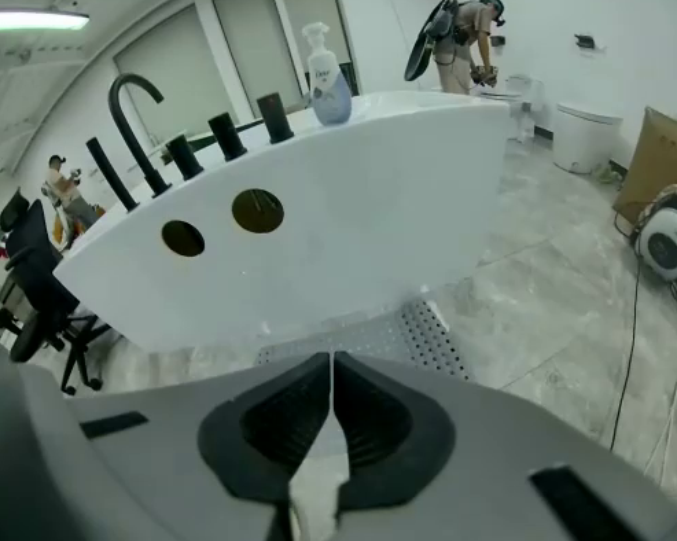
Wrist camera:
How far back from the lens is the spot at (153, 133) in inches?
It's 83.6 inches away.
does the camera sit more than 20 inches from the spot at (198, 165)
no
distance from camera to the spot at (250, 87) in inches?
Depth: 84.5 inches.
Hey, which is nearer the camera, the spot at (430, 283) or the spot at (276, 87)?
Closer: the spot at (430, 283)
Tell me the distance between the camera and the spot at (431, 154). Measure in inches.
13.7 inches from the camera.
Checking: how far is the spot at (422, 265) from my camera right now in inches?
It's roughly 22.4 inches from the lens.
